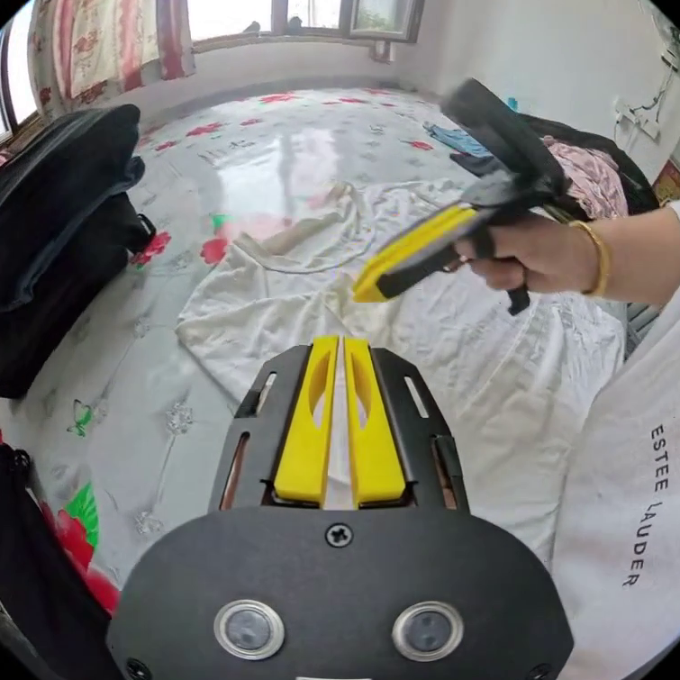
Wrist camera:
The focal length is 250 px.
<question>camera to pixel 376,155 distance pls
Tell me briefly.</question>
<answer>Pixel 376,155 appears at a camera distance of 581 millimetres.</answer>
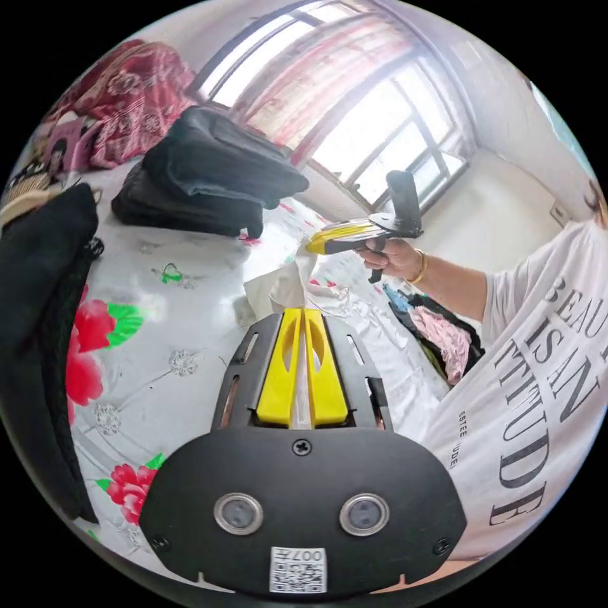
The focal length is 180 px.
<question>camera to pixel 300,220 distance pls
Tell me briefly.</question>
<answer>Pixel 300,220 appears at a camera distance of 1095 millimetres.</answer>
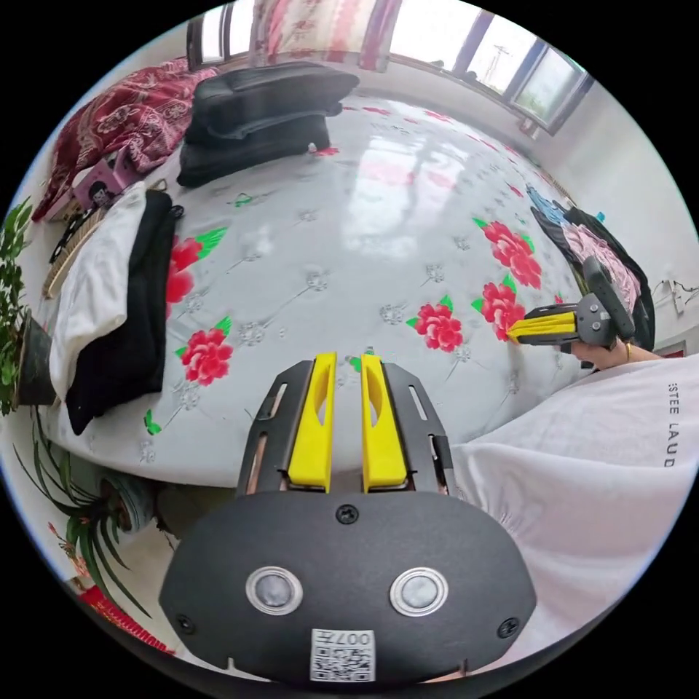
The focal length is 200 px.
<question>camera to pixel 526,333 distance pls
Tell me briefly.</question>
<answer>Pixel 526,333 appears at a camera distance of 261 millimetres.</answer>
